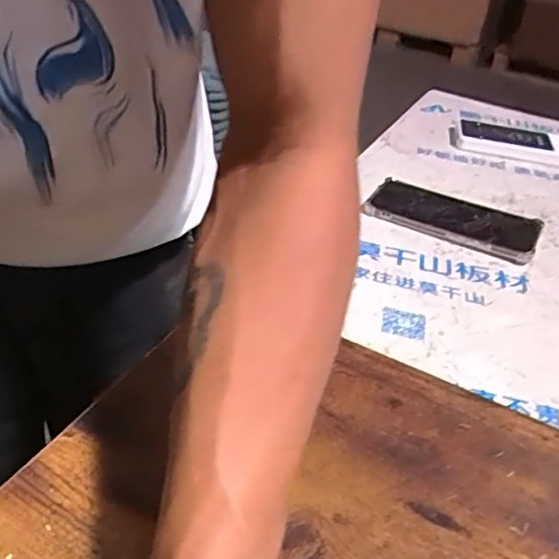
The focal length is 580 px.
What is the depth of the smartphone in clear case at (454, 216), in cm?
58.8
